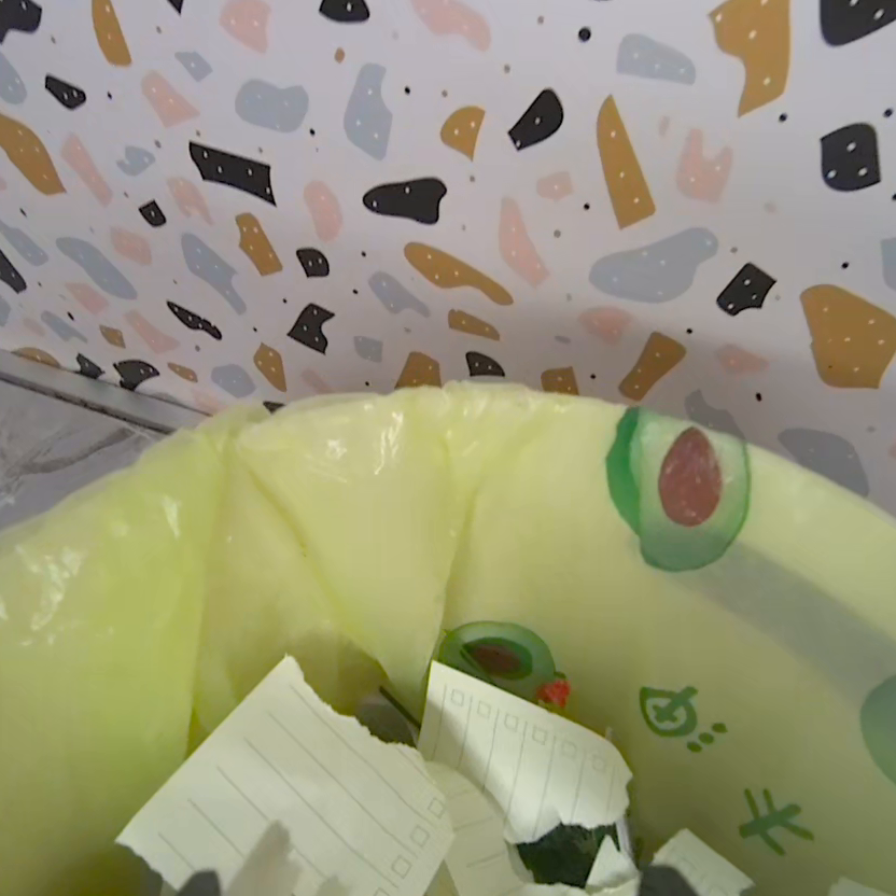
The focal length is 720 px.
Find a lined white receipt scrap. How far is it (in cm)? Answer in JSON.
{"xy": [547, 766], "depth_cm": 22.6}
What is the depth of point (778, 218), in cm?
32.5
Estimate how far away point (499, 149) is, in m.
0.353
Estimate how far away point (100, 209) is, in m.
0.481
